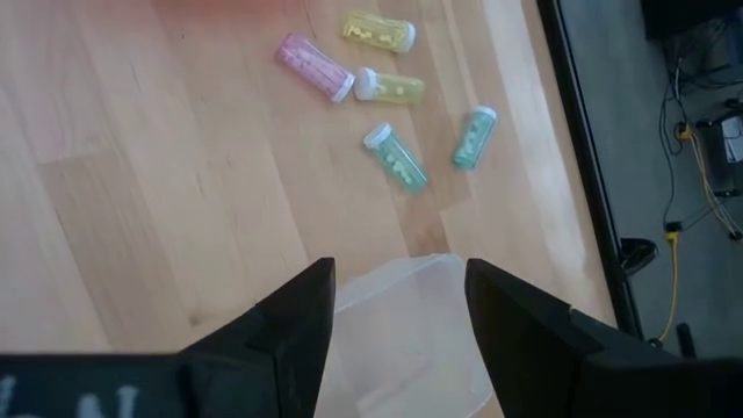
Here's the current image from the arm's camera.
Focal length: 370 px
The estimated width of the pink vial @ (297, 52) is 23 millimeters.
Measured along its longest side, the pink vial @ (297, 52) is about 62 millimeters.
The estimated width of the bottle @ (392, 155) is 26 millimeters.
